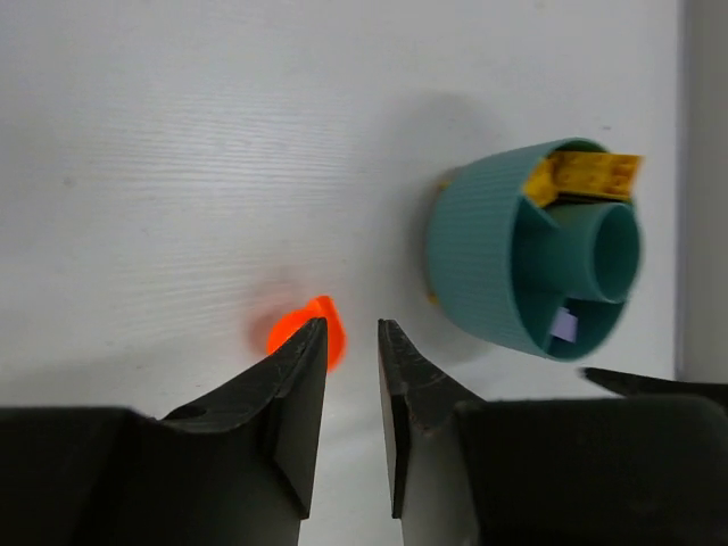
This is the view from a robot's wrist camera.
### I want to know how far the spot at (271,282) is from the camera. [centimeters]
28.1 cm

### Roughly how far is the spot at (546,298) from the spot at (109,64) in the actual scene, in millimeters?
290 mm

